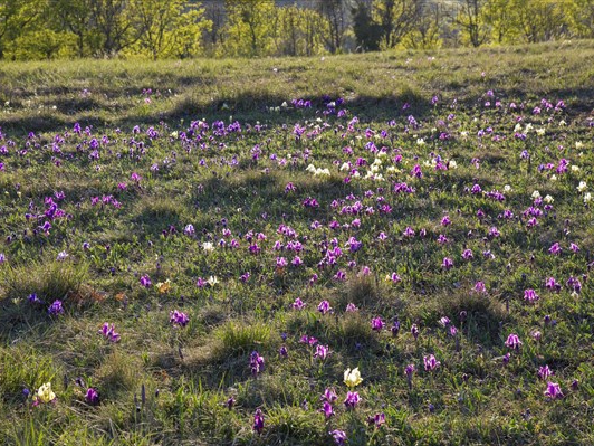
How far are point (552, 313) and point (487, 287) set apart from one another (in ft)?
1.71

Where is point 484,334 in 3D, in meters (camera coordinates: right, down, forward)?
(1.32, 0.79, 3.84)

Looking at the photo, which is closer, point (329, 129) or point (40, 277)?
point (40, 277)

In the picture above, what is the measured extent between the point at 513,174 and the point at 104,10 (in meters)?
35.6

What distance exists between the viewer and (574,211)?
5.68 metres

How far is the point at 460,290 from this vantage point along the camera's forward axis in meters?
4.20

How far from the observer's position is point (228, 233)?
537 centimetres

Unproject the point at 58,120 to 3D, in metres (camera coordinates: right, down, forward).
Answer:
(-4.07, -1.75, 9.34)

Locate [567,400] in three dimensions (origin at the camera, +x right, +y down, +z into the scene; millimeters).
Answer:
(1574, 1032, 3159)

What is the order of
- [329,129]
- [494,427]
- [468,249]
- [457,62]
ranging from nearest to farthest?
[494,427]
[468,249]
[329,129]
[457,62]

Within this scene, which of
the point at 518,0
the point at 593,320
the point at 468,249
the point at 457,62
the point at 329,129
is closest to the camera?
the point at 593,320

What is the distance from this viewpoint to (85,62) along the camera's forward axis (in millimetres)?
14492

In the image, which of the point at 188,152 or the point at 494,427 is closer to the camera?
the point at 494,427

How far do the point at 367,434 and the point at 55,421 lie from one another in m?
1.68

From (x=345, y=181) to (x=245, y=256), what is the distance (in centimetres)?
212

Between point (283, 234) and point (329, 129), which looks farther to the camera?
point (329, 129)

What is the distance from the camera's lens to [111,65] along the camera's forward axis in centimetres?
1359

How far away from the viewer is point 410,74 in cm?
1220

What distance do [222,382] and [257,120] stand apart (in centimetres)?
669

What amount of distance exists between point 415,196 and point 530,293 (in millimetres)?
2337

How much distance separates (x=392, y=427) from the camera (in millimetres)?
3035

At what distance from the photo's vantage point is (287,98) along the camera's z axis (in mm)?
10377

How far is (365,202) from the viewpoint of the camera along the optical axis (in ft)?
19.9
